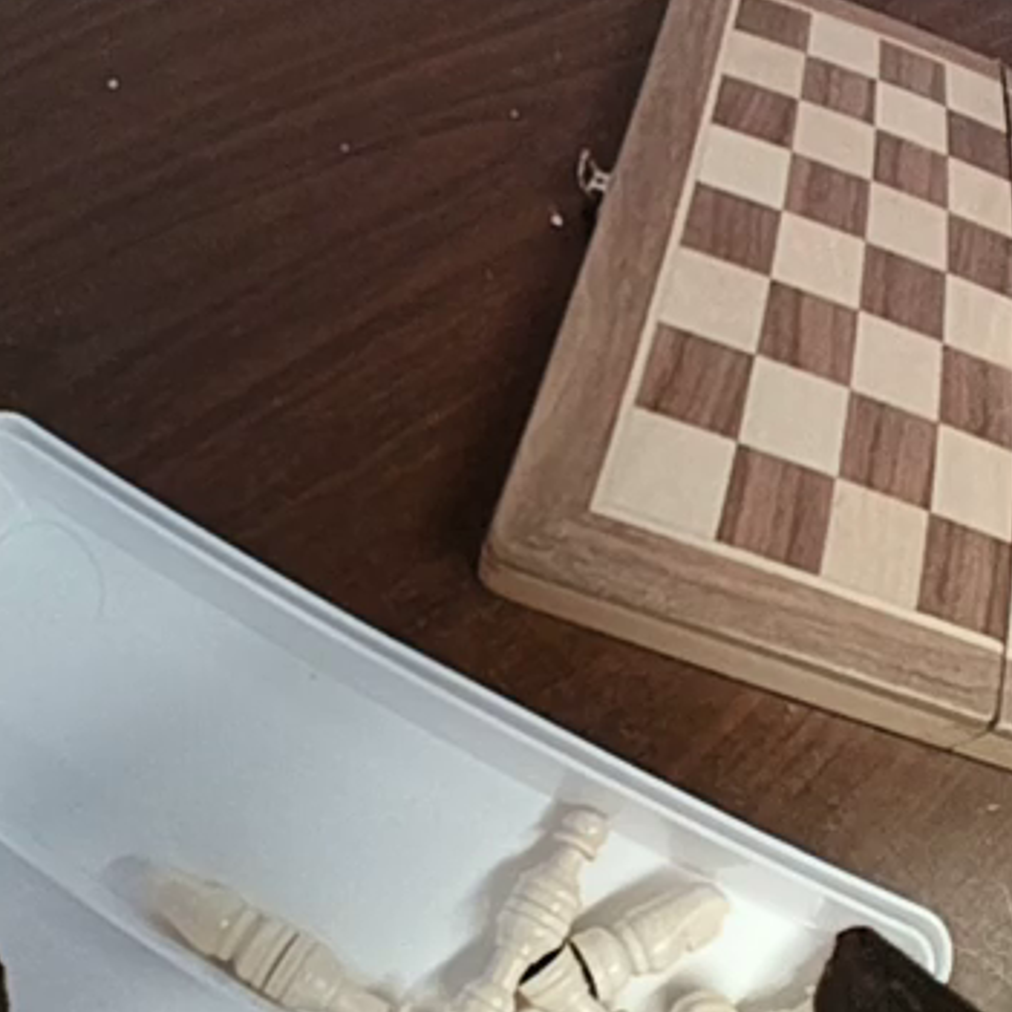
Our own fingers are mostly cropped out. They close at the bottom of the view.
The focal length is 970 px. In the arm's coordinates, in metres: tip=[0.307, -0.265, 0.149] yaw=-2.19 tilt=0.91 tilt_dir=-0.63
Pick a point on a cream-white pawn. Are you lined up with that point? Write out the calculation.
Cream-white pawn: at (266, 952)
Where the gripper would land, going straight down: (403, 980)
Gap right in the picture: about -0.031 m
Gap up in the picture: about 0.006 m
Picture right, in the arm's axes = (cos(yaw), sin(yaw)) = (cos(-2.19), sin(-2.19)) = (-0.580, -0.814)
Picture up, in the arm's axes = (-sin(yaw), cos(yaw)) = (0.814, -0.580)
Move = gap right * picture right + gap up * picture up = -0.031 * (-0.580, -0.814) + 0.006 * (0.814, -0.580) = (0.023, 0.022) m
Goal = tip + move = (0.307, -0.265) + (0.023, 0.022) = (0.330, -0.243) m
Distance to move = sqrt(0.023^2 + 0.022^2) = 0.032 m
Lined up (within 0.02 m)? 0.032 >= 0.02, so no
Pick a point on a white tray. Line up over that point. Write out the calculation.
White tray: at (53, 693)
Where the gripper would land, going straight down: (403, 980)
Gap right in the picture: about -0.092 m
Gap up in the picture: about 0.069 m
Picture right, in the arm's axes = (cos(yaw), sin(yaw)) = (cos(-2.19), sin(-2.19)) = (-0.580, -0.814)
Picture up, in the arm's axes = (-sin(yaw), cos(yaw)) = (0.814, -0.580)
Move = gap right * picture right + gap up * picture up = -0.092 * (-0.580, -0.814) + 0.069 * (0.814, -0.580) = (0.110, 0.035) m
Goal = tip + move = (0.307, -0.265) + (0.110, 0.035) = (0.417, -0.230) m
Distance to move = sqrt(0.110^2 + 0.035^2) = 0.115 m
Already lined up (within 0.02 m)? 0.115 >= 0.02, so no
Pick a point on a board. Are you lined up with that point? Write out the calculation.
Board: at (875, 393)
Where the gripper would land, going straight down: (403, 980)
Gap right in the picture: about 0.135 m
Gap up in the picture: about 0.152 m
Picture right, in the arm's axes = (cos(yaw), sin(yaw)) = (cos(-2.19), sin(-2.19)) = (-0.580, -0.814)
Picture up, in the arm's axes = (-sin(yaw), cos(yaw)) = (0.814, -0.580)
Move = gap right * picture right + gap up * picture up = 0.135 * (-0.580, -0.814) + 0.152 * (0.814, -0.580) = (0.045, -0.198) m
Goal = tip + move = (0.307, -0.265) + (0.045, -0.198) = (0.352, -0.463) m
Distance to move = sqrt(0.045^2 + (-0.198)^2) = 0.203 m
Lined up (within 0.02 m)? 0.203 >= 0.02, so no
